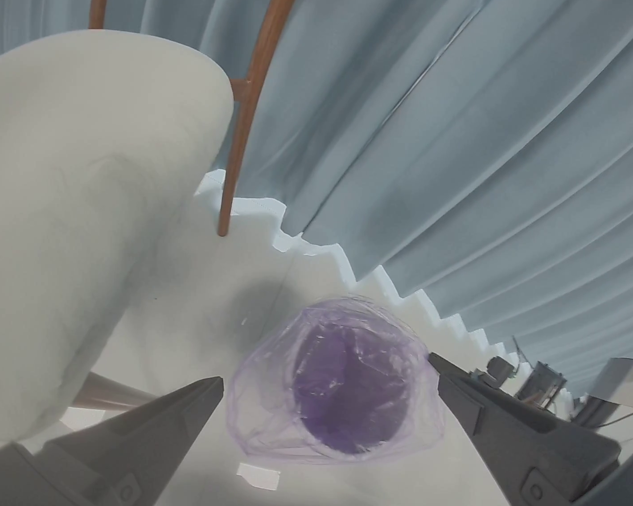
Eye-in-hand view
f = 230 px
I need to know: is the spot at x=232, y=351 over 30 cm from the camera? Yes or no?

yes

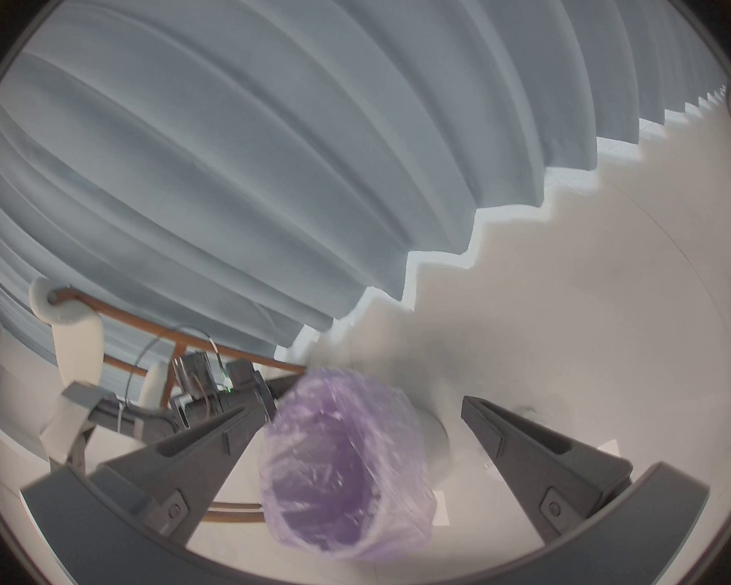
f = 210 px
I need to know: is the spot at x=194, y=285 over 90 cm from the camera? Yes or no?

no

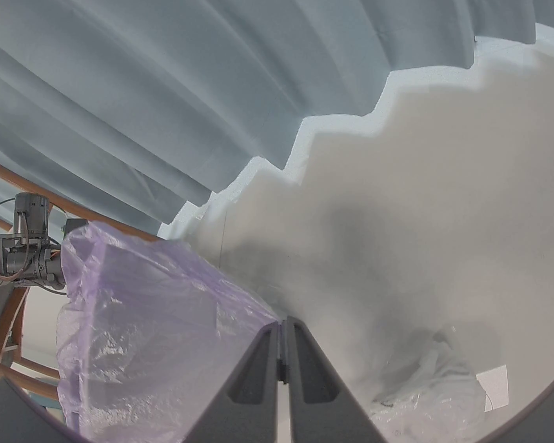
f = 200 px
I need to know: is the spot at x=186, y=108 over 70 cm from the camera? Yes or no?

no

